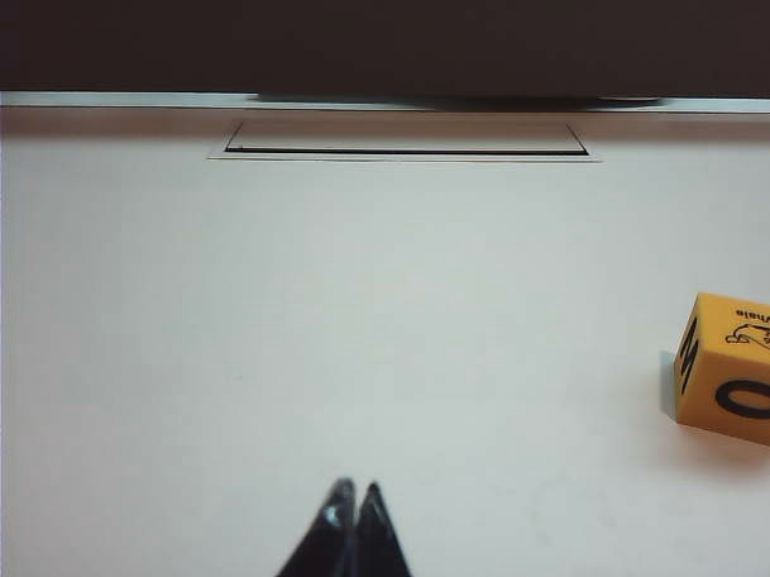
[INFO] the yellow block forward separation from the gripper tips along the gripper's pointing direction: 0.15 meters
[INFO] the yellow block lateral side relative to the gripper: Right
